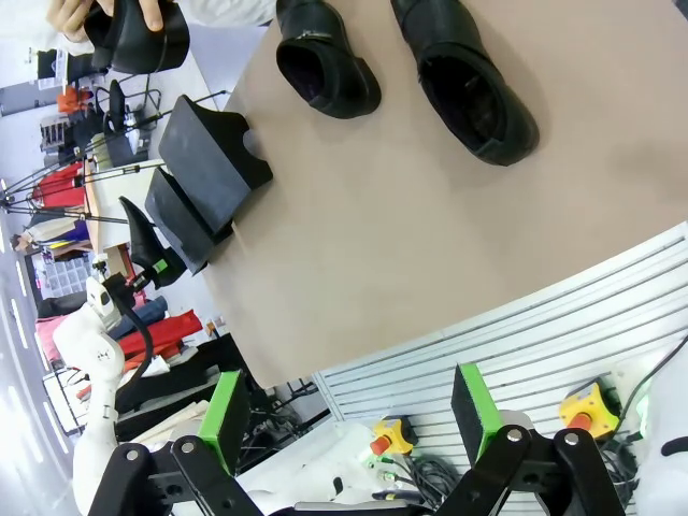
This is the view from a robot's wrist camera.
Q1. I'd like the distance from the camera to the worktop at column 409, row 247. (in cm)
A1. roughly 54.6 cm

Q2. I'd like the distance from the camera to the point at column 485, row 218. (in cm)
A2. roughly 44.6 cm

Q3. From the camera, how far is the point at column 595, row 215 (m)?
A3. roughly 0.347 m

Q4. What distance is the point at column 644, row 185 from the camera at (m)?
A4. roughly 0.296 m

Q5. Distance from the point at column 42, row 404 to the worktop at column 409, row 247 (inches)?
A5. roughly 226.7 in

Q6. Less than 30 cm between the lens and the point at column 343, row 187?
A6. no

